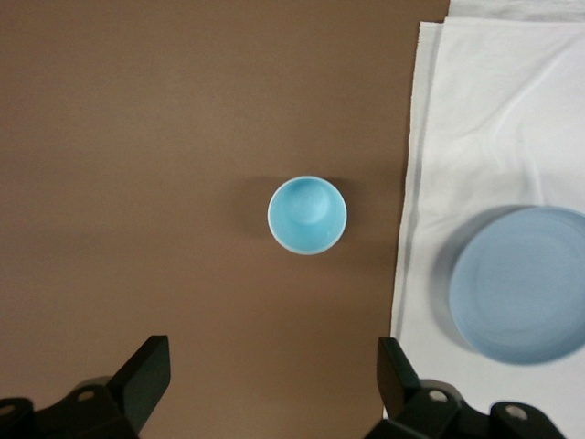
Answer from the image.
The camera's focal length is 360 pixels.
Which way should the end effector shift to line up with the plate @ (516, 290), left or right?
Answer:
right
How far off is the plate @ (516, 290) from whoever took this picture, in inches?
Answer:
16.9
